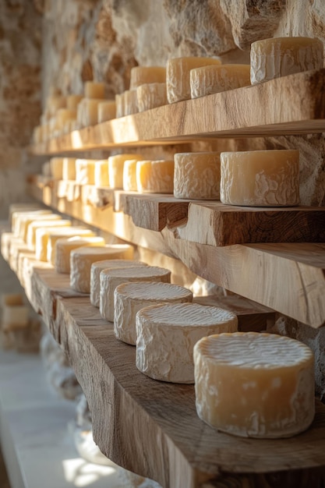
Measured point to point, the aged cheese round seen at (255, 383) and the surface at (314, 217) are 24.1 centimetres apart.
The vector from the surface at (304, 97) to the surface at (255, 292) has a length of 22.9 centimetres.
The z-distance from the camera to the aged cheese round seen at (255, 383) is 94.7 centimetres.
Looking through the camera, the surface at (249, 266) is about 106.4 centimetres away.
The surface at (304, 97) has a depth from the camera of 94.7 centimetres.
